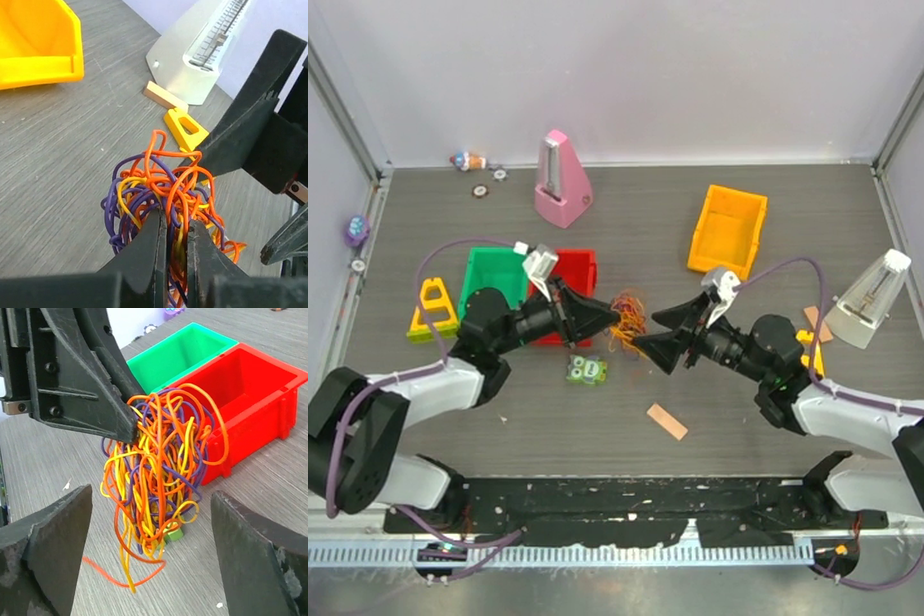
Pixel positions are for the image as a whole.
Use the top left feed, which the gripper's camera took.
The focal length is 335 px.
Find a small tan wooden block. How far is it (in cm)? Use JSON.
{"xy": [166, 96], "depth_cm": 52.7}
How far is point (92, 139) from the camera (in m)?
0.401
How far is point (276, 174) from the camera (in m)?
0.242
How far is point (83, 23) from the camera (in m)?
0.533
